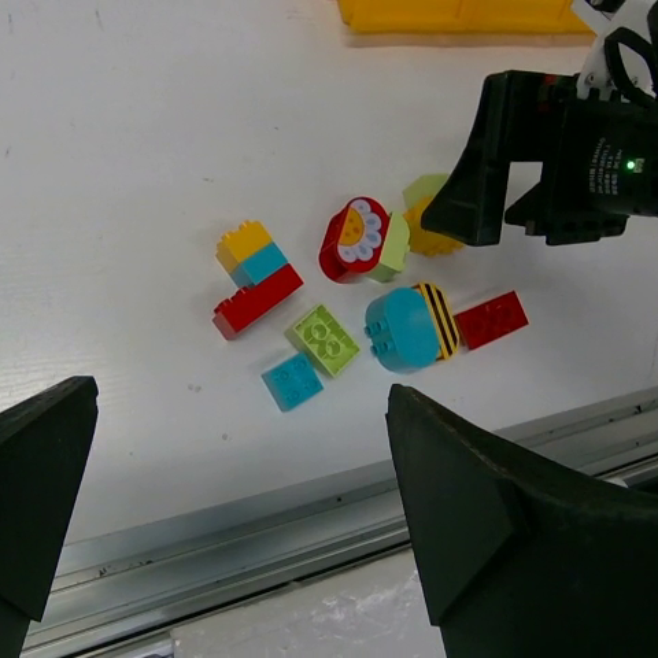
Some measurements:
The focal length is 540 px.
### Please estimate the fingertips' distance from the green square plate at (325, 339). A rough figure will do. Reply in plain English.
260 mm away.

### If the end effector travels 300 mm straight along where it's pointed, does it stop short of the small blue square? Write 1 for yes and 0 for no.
0

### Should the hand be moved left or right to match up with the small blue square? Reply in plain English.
Pretty sure it's right.

